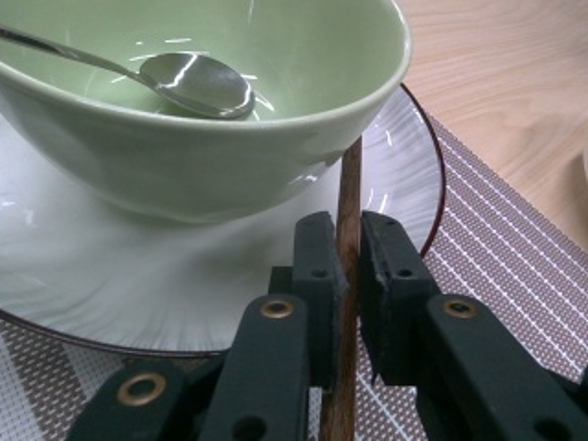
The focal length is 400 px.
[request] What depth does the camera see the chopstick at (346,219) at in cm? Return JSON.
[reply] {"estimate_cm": 10.0}
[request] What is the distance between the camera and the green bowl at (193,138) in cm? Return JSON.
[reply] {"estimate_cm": 7.8}
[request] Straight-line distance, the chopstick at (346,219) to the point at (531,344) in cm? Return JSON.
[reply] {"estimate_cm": 10.7}
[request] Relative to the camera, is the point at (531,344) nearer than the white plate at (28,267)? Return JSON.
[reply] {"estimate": false}
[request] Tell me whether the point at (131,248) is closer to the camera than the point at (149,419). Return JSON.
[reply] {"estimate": false}
